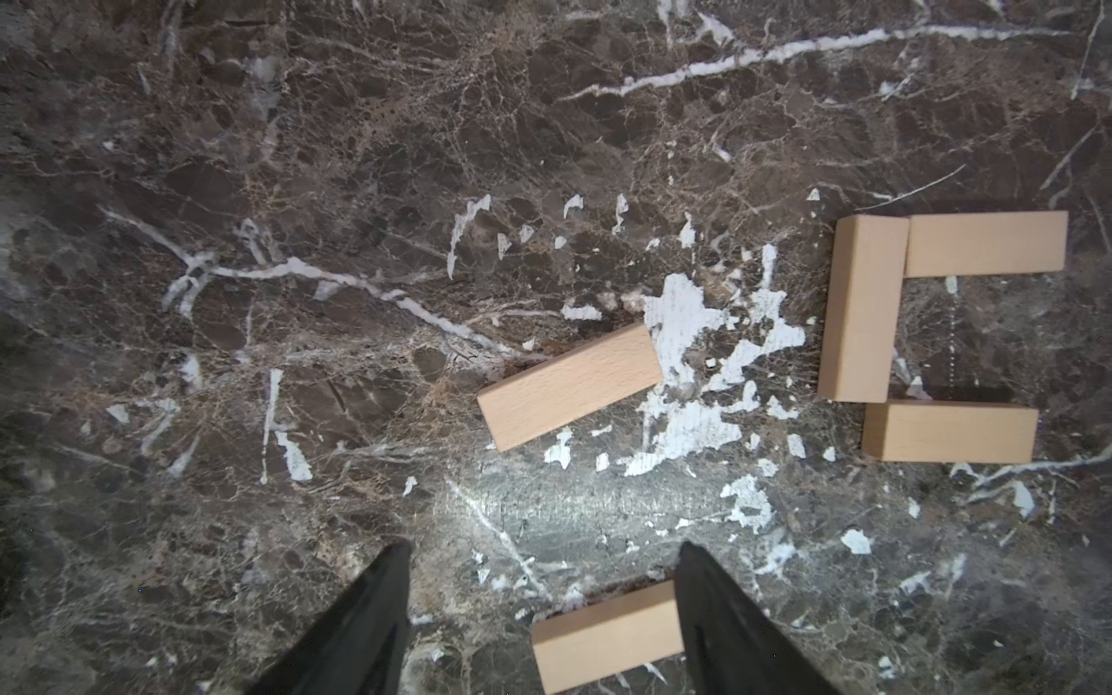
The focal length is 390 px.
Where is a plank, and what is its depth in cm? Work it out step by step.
Location: (913, 430)
Opposite edges: (949, 462), (950, 402)
Size in pixels = √((950 − 949)² + (462 − 402)²) = 60 px
True size ≈ 3.1 cm
Depth = focal length × true size ÷ size in pixels = 390 × 3.1 ÷ 60 = 20.1 cm
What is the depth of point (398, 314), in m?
0.195
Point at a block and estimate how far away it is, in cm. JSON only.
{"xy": [870, 240], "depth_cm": 19.6}
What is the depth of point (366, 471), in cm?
20.0
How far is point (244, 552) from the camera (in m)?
0.199
